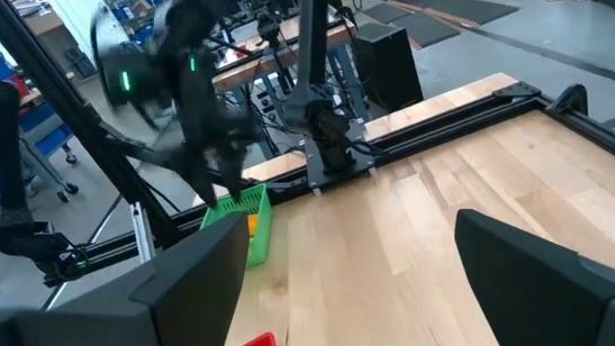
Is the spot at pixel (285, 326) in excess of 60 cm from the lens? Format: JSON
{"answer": false}
